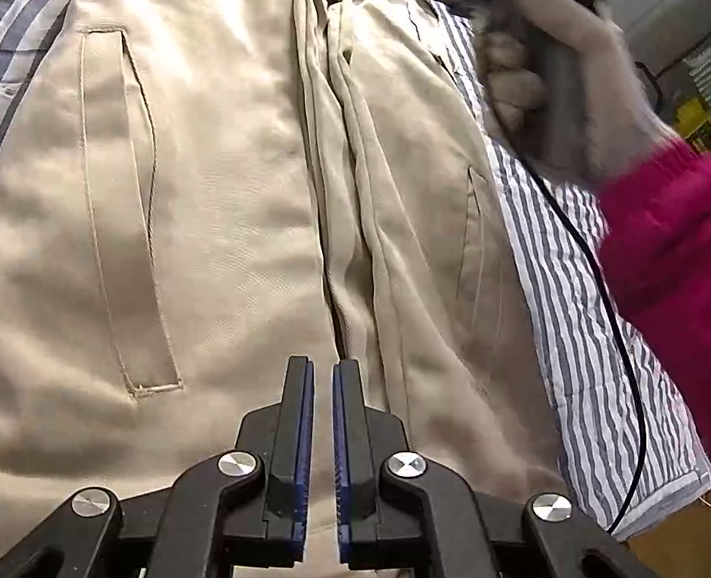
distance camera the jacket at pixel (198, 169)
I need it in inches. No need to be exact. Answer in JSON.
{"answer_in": 7}

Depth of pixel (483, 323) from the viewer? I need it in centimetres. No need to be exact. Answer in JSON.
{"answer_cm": 26}

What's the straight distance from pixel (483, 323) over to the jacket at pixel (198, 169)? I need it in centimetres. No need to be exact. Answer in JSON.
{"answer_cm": 18}

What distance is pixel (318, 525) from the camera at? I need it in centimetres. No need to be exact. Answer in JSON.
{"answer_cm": 14}

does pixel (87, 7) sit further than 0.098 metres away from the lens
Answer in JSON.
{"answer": true}

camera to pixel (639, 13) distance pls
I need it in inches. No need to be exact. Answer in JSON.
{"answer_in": 67}

